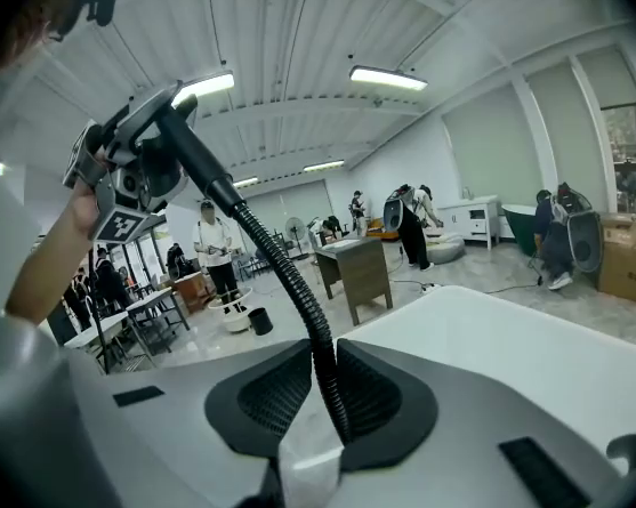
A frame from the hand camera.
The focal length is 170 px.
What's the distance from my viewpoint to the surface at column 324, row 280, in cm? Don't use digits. two hundred nineteen centimetres
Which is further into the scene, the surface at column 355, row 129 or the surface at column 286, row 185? the surface at column 286, row 185
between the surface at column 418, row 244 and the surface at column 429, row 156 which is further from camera the surface at column 429, row 156
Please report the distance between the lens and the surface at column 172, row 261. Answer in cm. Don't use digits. three hundred forty-six centimetres
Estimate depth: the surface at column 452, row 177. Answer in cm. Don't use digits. two hundred seventy-two centimetres
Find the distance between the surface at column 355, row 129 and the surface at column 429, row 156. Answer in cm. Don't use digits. one hundred seventy-four centimetres
